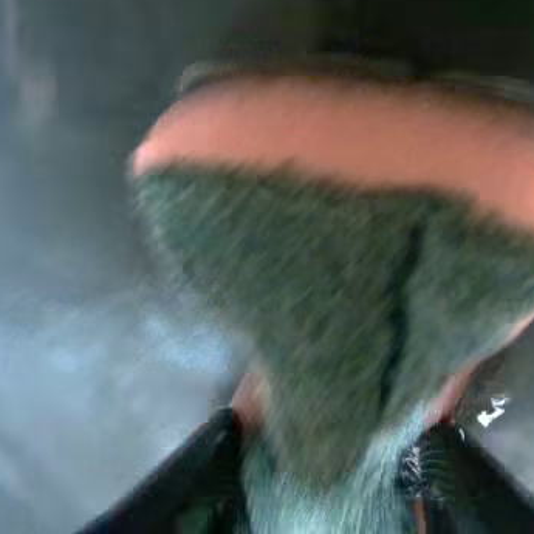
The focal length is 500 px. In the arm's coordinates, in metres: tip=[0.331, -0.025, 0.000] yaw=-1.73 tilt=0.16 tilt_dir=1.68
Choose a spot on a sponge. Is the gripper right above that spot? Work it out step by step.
Sponge: pixel (362, 287)
Going straight down, the gripper lands at: (328, 434)
Error right in the image ≈ 0.006 m
Error up in the image ≈ 0.039 m
Image right, in the arm's axes = (cos(yaw), sin(yaw)) = (cos(-1.73), sin(-1.73)) = (-0.159, -0.987)
Image up, in the arm's axes = (-sin(yaw), cos(yaw)) = (0.987, -0.159)
Move = error right × image right + error up × image up = 0.006 × (-0.159, -0.987) + 0.039 × (0.987, -0.159) = (0.038, -0.012) m
Goal = tip + move = (0.331, -0.025) + (0.038, -0.012) = (0.369, -0.037) m
Distance to move = √(0.038² + (-0.012)²) = 0.040 m
Lined up (within 0.02 m)? 0.040 ≥ 0.02, so no
